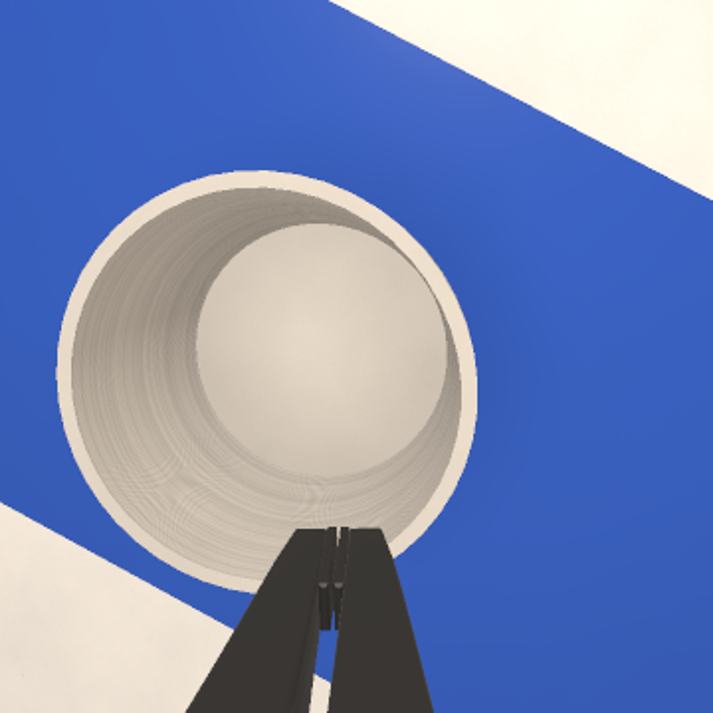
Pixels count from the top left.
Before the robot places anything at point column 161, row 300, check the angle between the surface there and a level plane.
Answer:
85 deg.
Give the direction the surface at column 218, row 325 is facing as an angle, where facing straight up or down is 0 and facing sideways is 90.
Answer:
0 deg.
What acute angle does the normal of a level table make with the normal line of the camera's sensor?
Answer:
13 deg.
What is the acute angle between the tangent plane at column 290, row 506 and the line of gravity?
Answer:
6 deg.
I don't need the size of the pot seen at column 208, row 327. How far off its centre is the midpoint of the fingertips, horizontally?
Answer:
3.3 cm.
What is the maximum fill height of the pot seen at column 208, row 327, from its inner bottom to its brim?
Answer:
6.6 cm.
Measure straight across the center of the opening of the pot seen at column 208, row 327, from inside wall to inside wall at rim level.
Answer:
9.8 cm.
